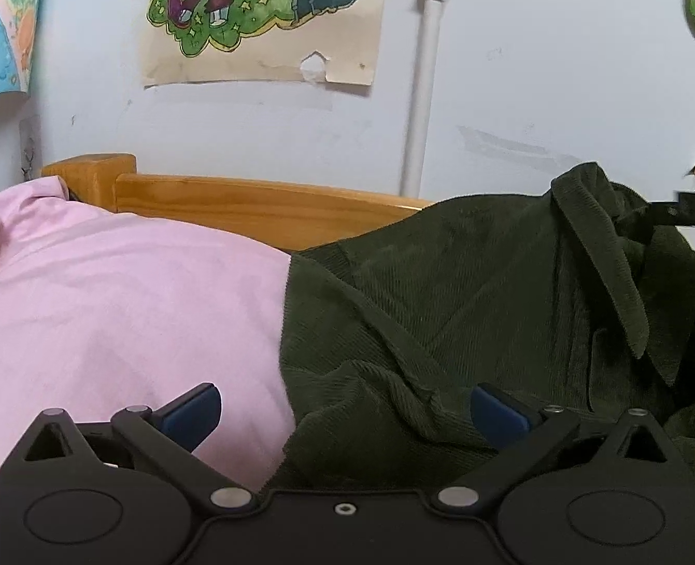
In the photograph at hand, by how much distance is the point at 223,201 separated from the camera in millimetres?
332

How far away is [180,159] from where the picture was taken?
39.0 cm

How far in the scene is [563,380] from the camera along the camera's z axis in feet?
0.880

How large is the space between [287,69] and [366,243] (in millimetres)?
198

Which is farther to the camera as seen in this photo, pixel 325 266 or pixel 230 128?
pixel 230 128

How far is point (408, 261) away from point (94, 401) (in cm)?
22.3

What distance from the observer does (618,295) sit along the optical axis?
240mm

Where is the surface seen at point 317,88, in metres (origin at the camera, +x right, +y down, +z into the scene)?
(-0.029, -0.186, 0.338)

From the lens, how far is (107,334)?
0.198 m

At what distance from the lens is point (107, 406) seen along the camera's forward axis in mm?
167

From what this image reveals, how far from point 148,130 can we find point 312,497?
44.9cm

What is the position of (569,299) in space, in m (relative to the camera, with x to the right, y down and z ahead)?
(0.179, 0.013, 0.275)

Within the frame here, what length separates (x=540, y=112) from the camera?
308 mm

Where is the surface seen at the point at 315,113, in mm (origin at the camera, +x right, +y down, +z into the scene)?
(-30, -164, 348)

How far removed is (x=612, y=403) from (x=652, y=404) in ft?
0.153

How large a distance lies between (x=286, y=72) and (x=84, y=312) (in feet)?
0.922

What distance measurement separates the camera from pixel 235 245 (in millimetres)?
285

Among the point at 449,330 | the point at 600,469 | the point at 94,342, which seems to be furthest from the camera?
the point at 449,330

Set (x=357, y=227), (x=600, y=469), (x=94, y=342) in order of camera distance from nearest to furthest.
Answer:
1. (x=600, y=469)
2. (x=94, y=342)
3. (x=357, y=227)

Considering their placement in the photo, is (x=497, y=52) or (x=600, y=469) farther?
(x=497, y=52)

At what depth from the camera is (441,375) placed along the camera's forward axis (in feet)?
0.825

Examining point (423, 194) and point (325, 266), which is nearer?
point (325, 266)

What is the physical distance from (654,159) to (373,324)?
34.4 cm
